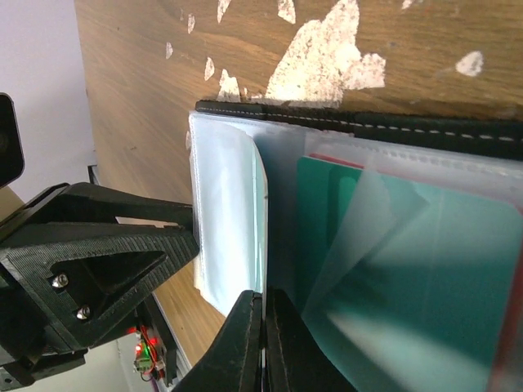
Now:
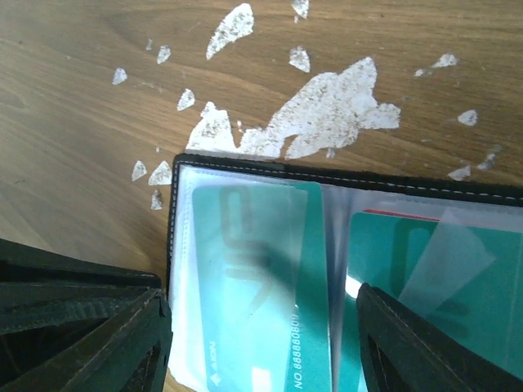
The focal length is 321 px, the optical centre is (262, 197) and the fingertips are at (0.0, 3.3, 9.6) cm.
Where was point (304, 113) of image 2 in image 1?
[294, 74]
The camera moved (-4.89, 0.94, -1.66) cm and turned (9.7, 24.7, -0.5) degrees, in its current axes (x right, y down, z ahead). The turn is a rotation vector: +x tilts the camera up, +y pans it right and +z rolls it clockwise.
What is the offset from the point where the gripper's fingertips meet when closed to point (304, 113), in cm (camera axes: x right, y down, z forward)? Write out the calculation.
Match in image 1: (294, 74)
Lens distortion: small
Without the rotation = (294, 74) rotated by (-9.7, -24.7, 0.5) degrees = (154, 129)
Parallax in x = 154 - 304 = -150 px
Pixels from centre = 154 - 262 = -108 px
Depth = (focal length * move right - pixels from centre * move ahead) / parallax = (321 * (-4.89) - (-108) * (-1.66)) / (-150) = (-1569.69 - 179.28) / (-150) = -1748.97 / (-150) = 11.7 cm
Right of the camera = (x - centre x) * depth / focal length = (304 - 262) * 11.7 / 321 = 1.5 cm
Down from the camera = (y - centre y) * depth / focal length = (113 - 197) * 11.7 / 321 = -3.1 cm
From the fingertips = (right, down, depth) - fingertips = (1.5, -3.1, 11.7) - (0.0, 3.3, 9.6) = (1.5, -6.4, 2.1) cm
Would the fingertips close on that exact spot? no
